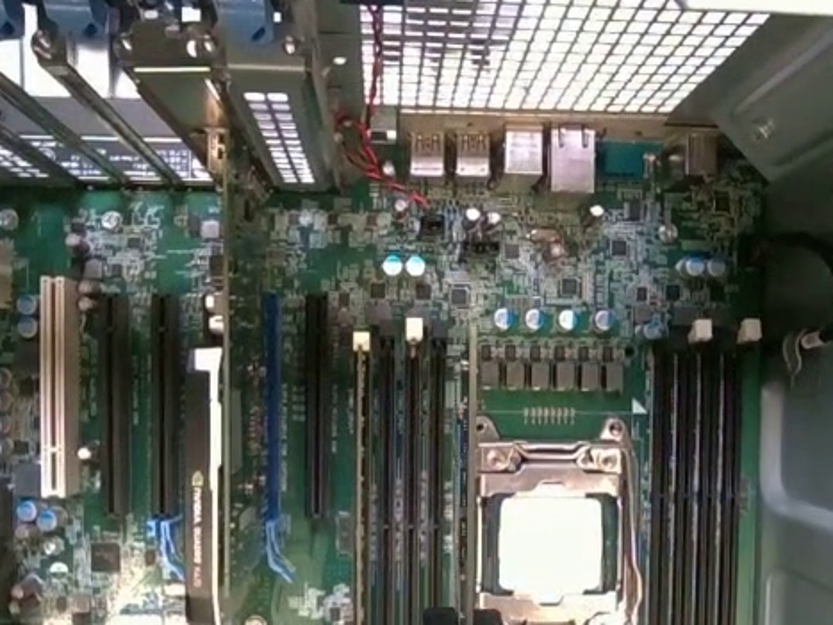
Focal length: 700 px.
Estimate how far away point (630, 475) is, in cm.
29.3
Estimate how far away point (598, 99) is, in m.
0.241
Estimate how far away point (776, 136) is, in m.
0.222
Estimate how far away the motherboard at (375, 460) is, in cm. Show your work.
True size ≈ 30.8 cm
Opposite edges: (12, 491), (757, 429)
Size in pixels = √((757 − 12)² + (491 − 429)²) = 748 px
Depth = focal length × true size ÷ size in pixels = 700 × 30.8 ÷ 748 = 28.8 cm
